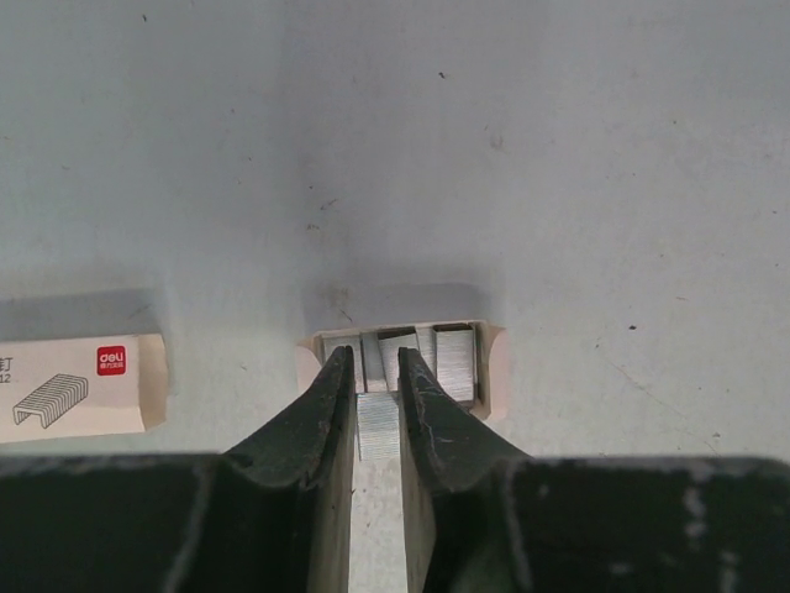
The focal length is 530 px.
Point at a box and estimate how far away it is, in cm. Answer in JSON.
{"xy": [51, 388], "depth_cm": 15.3}
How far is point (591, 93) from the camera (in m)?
0.164
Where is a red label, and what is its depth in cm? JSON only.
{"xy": [109, 352], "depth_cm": 15.5}
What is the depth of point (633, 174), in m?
0.169
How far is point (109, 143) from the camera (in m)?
0.160
